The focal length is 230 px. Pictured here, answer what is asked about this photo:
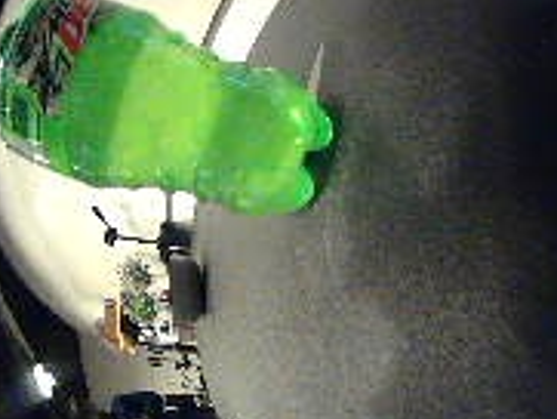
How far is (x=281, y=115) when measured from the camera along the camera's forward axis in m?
0.088

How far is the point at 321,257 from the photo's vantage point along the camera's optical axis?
10.8 cm

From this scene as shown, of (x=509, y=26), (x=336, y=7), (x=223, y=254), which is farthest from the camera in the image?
(x=223, y=254)

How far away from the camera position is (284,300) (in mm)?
141

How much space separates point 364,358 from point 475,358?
4.4 cm

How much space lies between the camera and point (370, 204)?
0.267ft

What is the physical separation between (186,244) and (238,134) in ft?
5.008

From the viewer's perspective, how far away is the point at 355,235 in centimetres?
8.8

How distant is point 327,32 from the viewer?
0.147 m

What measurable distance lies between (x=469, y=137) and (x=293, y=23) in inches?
12.30

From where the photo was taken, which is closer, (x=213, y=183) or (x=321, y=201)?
(x=213, y=183)

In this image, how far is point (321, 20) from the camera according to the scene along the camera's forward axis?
0.553 ft

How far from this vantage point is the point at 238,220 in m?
0.265

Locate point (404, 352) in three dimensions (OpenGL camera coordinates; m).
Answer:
(0.034, -0.048, -0.062)

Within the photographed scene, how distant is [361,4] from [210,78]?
117mm

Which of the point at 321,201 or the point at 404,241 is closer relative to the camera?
the point at 404,241

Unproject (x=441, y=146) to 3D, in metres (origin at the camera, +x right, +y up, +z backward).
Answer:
(0.047, 0.018, -0.055)

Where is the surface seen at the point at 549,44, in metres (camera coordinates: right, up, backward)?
(0.063, 0.041, -0.020)

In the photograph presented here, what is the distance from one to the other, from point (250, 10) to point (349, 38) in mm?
695

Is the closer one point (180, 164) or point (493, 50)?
point (493, 50)

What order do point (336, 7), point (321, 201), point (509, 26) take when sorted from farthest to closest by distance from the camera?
1. point (336, 7)
2. point (321, 201)
3. point (509, 26)

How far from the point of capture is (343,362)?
0.089 metres

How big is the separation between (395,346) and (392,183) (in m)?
0.056
